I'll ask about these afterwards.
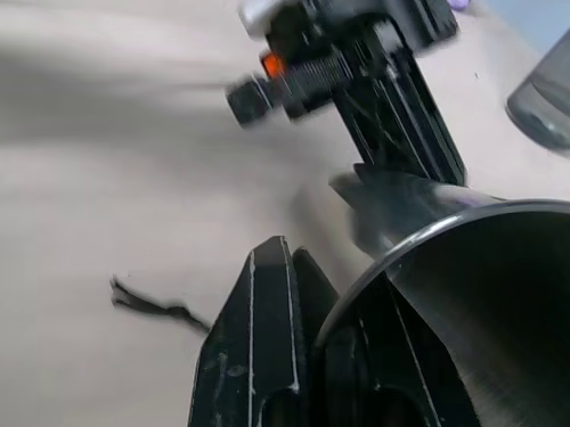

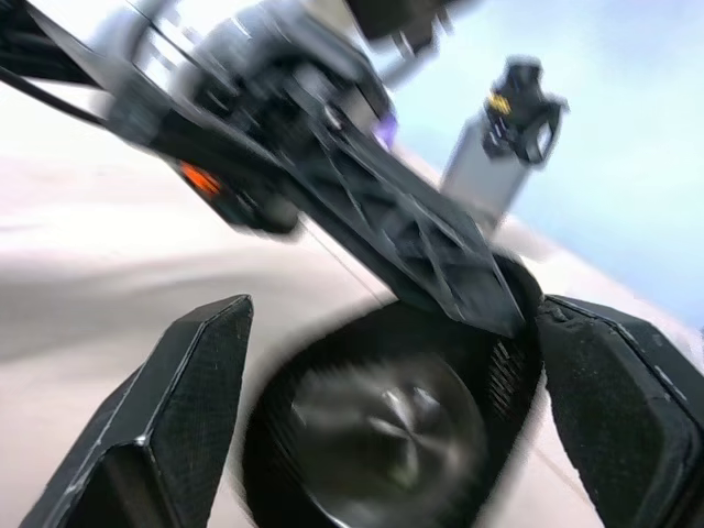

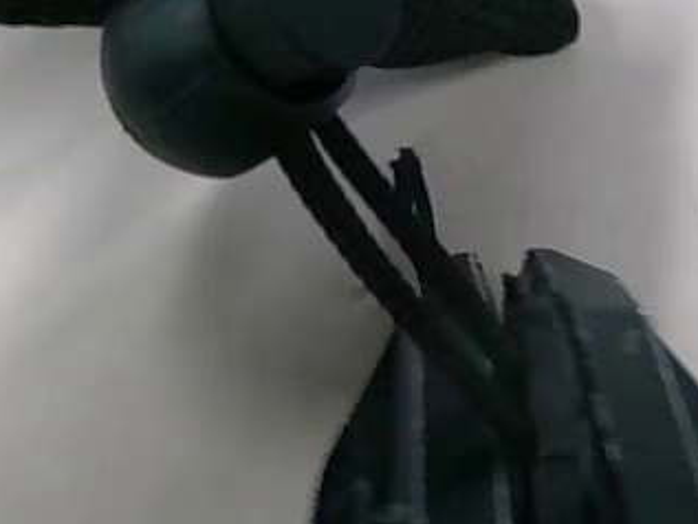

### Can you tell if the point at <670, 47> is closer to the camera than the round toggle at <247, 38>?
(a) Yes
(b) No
(b) No

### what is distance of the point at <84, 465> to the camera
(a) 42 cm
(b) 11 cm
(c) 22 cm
(b) 11 cm

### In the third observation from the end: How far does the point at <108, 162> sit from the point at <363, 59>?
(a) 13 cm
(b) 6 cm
(a) 13 cm

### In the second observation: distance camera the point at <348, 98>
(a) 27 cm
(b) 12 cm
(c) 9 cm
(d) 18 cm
(b) 12 cm

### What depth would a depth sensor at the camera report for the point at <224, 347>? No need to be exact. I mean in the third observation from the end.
6 cm

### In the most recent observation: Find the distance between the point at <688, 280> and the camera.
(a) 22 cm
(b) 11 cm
(b) 11 cm

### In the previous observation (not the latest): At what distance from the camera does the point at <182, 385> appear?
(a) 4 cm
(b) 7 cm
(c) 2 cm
(b) 7 cm

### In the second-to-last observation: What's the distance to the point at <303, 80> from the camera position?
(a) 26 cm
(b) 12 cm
(b) 12 cm

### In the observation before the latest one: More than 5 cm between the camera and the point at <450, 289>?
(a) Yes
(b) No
(a) Yes

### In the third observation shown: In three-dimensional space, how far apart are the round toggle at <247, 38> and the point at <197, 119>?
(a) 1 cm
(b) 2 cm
(a) 1 cm

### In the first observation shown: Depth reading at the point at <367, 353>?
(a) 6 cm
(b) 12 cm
(a) 6 cm

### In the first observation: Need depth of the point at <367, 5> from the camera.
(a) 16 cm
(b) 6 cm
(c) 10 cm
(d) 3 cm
(a) 16 cm

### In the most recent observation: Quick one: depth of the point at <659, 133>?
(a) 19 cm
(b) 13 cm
(b) 13 cm

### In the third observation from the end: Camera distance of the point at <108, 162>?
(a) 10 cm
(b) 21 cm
(b) 21 cm

